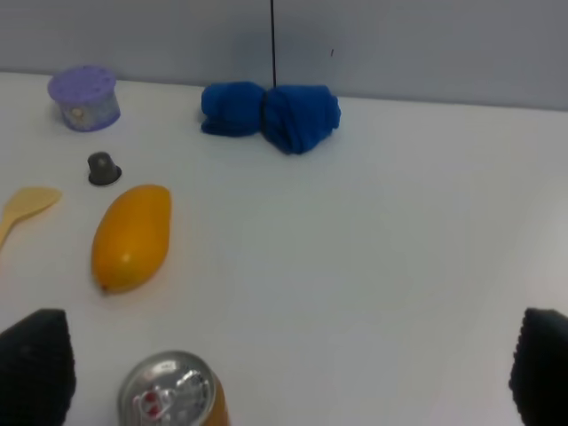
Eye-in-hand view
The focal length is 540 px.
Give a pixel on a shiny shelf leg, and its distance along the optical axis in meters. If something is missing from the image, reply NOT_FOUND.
NOT_FOUND
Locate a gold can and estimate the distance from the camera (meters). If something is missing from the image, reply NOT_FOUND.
(173, 394), 0.326 m
